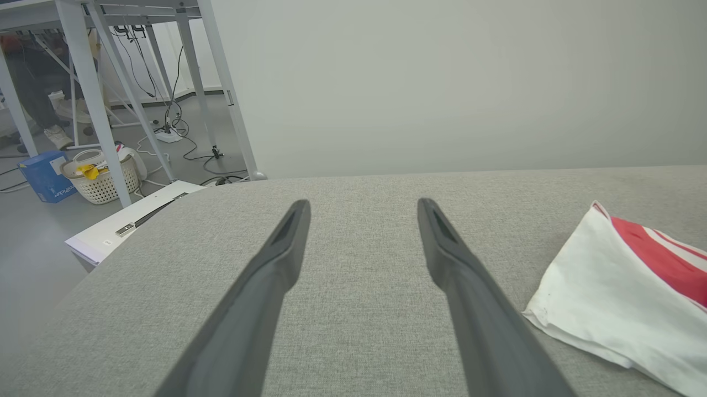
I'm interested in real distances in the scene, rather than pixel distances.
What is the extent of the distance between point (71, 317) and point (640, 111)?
0.96m

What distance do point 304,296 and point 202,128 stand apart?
1.80m

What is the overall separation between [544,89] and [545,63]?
0.05 m

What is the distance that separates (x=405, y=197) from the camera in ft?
1.11

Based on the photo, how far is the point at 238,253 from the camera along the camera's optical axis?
0.27 meters

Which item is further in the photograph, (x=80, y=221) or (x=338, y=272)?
(x=80, y=221)

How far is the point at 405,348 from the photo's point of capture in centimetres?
17.7

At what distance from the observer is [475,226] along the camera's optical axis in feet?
0.90

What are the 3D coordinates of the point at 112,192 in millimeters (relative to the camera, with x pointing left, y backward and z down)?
(915, -991, 12)

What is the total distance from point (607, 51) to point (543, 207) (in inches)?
17.57

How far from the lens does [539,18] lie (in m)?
0.48

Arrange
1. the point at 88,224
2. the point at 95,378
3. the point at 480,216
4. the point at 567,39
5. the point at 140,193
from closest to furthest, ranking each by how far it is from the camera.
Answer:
the point at 95,378 → the point at 480,216 → the point at 567,39 → the point at 88,224 → the point at 140,193

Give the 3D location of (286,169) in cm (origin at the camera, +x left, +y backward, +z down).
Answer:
(16.8, -67.2, -5.0)

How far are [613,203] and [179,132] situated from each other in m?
1.92

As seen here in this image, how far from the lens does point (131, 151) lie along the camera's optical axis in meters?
1.05

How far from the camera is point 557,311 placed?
0.618ft

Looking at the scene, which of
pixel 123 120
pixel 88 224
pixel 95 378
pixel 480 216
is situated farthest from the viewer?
pixel 123 120

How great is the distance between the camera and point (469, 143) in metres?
0.61

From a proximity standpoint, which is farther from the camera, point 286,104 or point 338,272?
point 286,104

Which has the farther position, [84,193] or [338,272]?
[84,193]

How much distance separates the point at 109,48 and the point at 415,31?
1063 mm

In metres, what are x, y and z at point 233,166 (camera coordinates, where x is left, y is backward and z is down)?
(0.548, -1.222, -0.106)

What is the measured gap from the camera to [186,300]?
22.4 centimetres
